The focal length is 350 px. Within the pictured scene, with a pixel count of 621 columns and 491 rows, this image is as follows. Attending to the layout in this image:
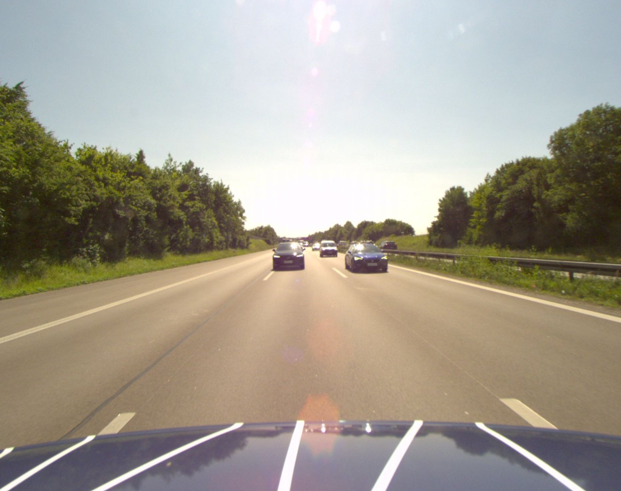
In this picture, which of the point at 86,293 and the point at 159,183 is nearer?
the point at 86,293

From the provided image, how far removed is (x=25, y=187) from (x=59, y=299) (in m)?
9.82

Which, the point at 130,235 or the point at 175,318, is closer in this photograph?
the point at 175,318

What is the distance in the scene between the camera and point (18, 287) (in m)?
14.6

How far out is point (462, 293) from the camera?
35.0 feet

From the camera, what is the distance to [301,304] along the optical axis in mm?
9490

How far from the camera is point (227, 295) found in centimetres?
1136

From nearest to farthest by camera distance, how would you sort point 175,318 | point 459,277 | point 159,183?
point 175,318 → point 459,277 → point 159,183

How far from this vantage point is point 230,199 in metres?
67.8

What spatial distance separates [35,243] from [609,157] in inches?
1772

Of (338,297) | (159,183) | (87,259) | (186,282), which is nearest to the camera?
(338,297)

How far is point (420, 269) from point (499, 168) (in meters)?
46.2

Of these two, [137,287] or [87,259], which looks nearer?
[137,287]

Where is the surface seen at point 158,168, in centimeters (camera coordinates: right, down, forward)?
(-1572, -786, 3539)

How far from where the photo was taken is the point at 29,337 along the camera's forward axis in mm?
6650

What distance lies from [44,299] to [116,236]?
46.0 feet

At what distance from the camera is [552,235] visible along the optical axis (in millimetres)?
41378

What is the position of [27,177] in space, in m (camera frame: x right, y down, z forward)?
(-13.80, -3.30, 16.59)

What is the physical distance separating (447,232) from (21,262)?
71206 millimetres

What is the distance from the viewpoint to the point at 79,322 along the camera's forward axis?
8076 millimetres

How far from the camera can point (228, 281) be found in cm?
1597

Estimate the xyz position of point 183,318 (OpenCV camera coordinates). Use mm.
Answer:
(-2997, 1700, 8050)

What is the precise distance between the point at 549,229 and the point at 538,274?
120 feet
